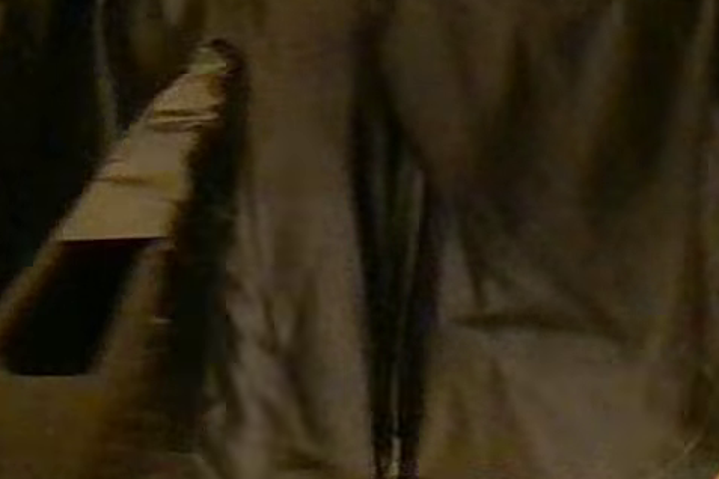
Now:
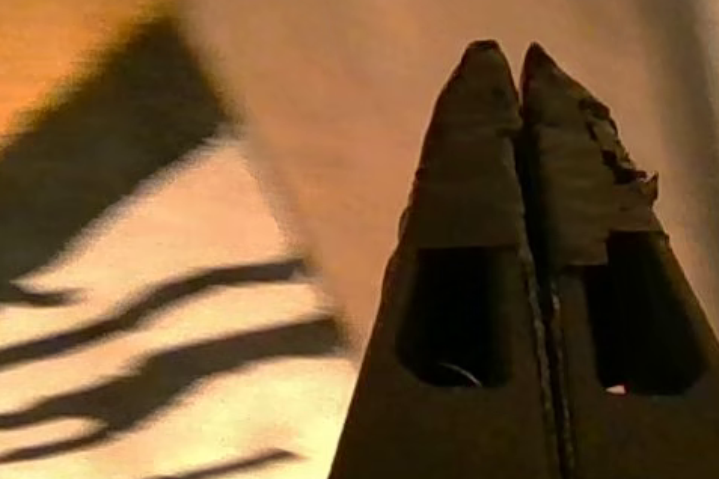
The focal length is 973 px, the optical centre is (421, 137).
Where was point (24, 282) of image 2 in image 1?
out of view
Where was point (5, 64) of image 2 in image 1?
out of view
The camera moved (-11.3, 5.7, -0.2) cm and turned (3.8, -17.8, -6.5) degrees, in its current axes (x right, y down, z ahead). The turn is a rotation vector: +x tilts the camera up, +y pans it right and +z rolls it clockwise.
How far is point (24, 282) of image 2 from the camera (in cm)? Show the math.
Match in image 1: out of view, so can't triangulate
Estimated depth ≈ 66.1 cm
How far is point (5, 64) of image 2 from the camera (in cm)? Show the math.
Match in image 1: out of view, so can't triangulate
Estimated depth ≈ 58.0 cm
